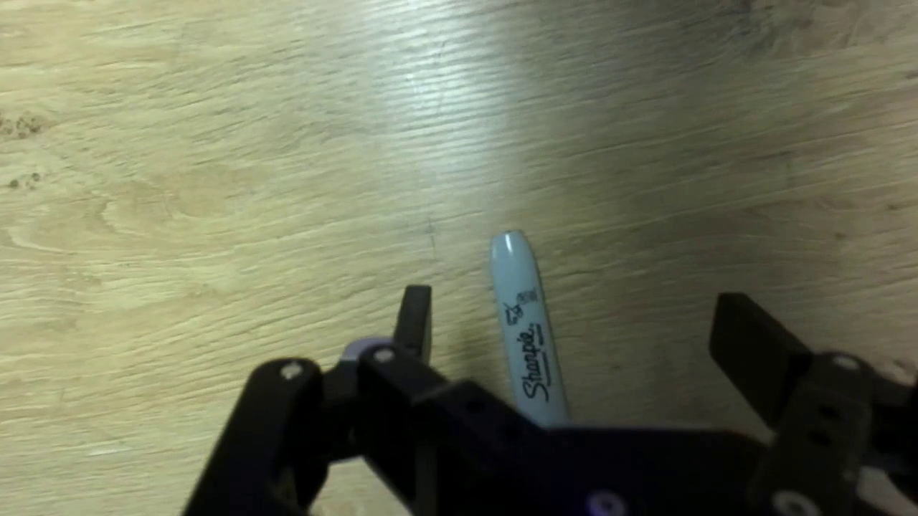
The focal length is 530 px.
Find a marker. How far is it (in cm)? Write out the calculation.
Location: (536, 382)
Endpoints: (503, 335), (549, 326)
Size in the image = √((549 − 503)² + (335 − 326)²) = 47 px
Physical size ≈ 2.0 cm
Depth = focal length × physical size ÷ size in the image = 530 × 2.0 ÷ 47 = 22.6 cm
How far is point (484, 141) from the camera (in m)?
0.234
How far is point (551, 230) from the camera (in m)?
0.234
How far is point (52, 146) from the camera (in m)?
0.253
